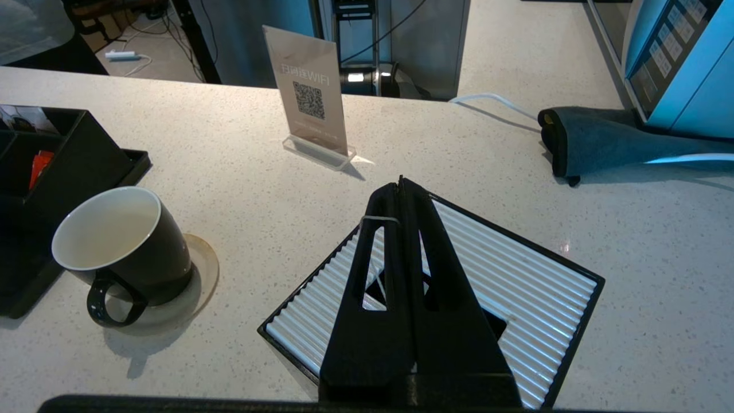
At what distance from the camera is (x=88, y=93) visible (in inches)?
25.04

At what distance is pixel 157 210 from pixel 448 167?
0.324 m

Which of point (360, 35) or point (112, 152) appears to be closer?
point (112, 152)

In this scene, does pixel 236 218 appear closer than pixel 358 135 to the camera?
Yes

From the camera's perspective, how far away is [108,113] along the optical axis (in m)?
0.595

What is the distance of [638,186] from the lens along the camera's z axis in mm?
423

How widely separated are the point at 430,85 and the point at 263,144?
126.6 cm

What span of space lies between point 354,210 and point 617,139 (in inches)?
12.26

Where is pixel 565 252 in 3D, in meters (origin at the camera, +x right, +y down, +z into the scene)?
(0.201, 0.046, 0.376)

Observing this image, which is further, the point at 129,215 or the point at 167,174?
the point at 167,174

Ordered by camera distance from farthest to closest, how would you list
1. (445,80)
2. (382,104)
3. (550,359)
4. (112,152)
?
(445,80) → (382,104) → (112,152) → (550,359)

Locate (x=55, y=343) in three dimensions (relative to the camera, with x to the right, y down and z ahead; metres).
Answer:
(-0.302, 0.131, 0.353)

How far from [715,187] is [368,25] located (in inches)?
44.68

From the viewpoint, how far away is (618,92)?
54.0cm

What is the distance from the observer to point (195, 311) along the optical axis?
0.361 meters

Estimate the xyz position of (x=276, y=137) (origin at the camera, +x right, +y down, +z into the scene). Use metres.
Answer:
(-0.132, -0.100, 0.527)

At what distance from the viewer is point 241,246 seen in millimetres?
410

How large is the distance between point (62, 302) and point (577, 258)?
0.533 m

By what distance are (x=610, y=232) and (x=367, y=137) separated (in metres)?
0.311

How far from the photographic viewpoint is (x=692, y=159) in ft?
1.343

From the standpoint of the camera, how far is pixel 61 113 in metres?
0.429

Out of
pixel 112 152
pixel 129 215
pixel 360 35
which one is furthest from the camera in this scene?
pixel 360 35

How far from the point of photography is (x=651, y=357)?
1.008ft
